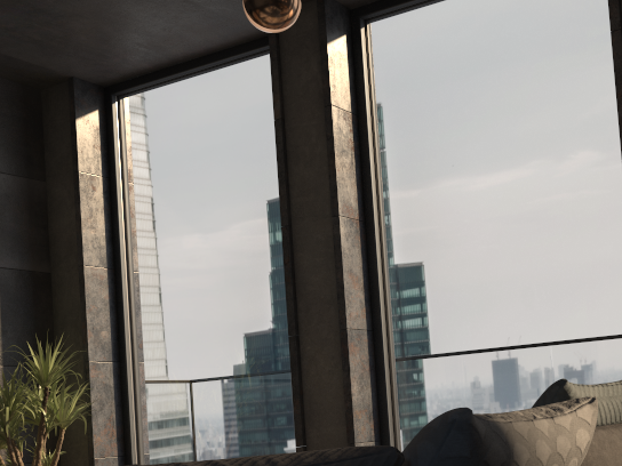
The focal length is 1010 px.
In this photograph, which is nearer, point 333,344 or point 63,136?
point 333,344

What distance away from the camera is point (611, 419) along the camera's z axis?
211 cm

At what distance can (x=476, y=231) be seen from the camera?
5239mm

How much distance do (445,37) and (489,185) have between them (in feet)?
2.81

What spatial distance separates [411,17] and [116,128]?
7.26 feet

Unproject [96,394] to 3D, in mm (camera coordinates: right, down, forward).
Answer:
(-1332, 1009, 6330)

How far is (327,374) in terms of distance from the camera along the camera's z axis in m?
5.34

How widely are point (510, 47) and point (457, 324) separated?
4.75 ft

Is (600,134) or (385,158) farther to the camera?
(385,158)

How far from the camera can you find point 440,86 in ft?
17.9

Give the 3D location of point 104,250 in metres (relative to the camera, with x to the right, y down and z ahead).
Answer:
(-1.31, 0.12, 6.61)

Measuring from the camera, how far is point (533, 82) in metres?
5.16

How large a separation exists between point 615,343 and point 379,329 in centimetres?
131

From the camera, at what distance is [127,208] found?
264 inches

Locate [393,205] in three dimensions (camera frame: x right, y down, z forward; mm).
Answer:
(454, -150, 5545)

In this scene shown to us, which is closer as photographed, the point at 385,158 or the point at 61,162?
the point at 385,158

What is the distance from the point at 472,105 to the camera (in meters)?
5.34

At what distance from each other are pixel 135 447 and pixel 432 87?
116 inches

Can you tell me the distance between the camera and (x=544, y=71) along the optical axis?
5.13m

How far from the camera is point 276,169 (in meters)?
6.04

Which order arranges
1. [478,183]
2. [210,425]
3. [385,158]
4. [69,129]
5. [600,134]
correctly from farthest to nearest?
[69,129] > [210,425] > [385,158] > [478,183] > [600,134]

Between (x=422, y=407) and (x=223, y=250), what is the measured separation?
1652 millimetres

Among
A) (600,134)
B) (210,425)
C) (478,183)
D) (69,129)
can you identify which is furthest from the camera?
(69,129)
